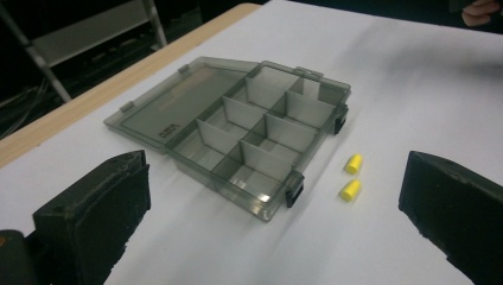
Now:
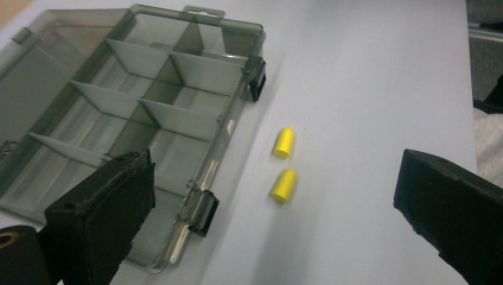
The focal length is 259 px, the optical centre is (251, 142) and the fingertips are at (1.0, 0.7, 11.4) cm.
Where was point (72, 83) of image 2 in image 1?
[222, 98]
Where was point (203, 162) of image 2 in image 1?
[301, 156]
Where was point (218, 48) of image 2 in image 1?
[313, 96]
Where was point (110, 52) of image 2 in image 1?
[244, 85]
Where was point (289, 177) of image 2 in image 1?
[355, 184]
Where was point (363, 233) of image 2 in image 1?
[408, 236]
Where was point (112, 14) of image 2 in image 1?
[245, 65]
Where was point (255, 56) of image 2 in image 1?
[343, 103]
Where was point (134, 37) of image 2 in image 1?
[258, 80]
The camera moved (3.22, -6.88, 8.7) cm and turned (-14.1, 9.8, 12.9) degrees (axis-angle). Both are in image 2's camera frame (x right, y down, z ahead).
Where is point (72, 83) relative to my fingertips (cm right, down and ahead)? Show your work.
Match in image 1: (222, 98)
Lens distortion: small
With the camera's turn undone = (222, 98) rotated by (14.1, -9.8, -12.9) degrees = (154, 39)
Parallax in x = 154 - 72 = 82 px
Pixels from centre = 154 - 251 = -97 px
Depth = (focal length × move right - pixels from centre × move ahead) / parallax = (259 × 3.22 - (-97) × 8.7) / 82 = (833.98 - (-843.9)) / 82 = 1677.88 / 82 = 20.5 cm
Right of the camera = (x - centre x) × depth / focal length = (72 - 251) × 20.5 / 259 = -14.2 cm
Down from the camera = (y - centre y) × depth / focal length = (83 - 142) × 20.5 / 259 = -4.7 cm
From the fingertips = (right, down, depth) - fingertips = (-14.2, -4.7, 20.5) - (1.0, 0.7, 11.4) = (-15.2, -5.4, 9.1) cm
Between the fingers? no
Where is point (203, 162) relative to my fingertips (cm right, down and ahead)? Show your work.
Match in image 1: (301, 156)
Lens distortion: small
With the camera's turn undone = (301, 156) rotated by (14.1, -9.8, -12.9) degrees = (251, 86)
Parallax in y = 86 - 162 = -76 px
Pixels from centre = 86 - 142 = -56 px
Depth = (focal length × move down - pixels from centre × move ahead) / parallax = (259 × (-6.88) - (-56) × 8.7) / (-76) = (-1781.92 - (-487.2)) / (-76) = -1294.72 / (-76) = 17.0 cm
Right of the camera = (x - centre x) × depth / focal length = (203 - 251) × 17.0 / 259 = -3.2 cm
Down from the camera = (y - centre y) × depth / focal length = (162 - 142) × 17.0 / 259 = 1.3 cm
From the fingertips = (right, down, depth) - fingertips = (-3.2, 1.3, 17.0) - (1.0, 0.7, 11.4) = (-4.2, 0.6, 5.6) cm
Between the fingers? no
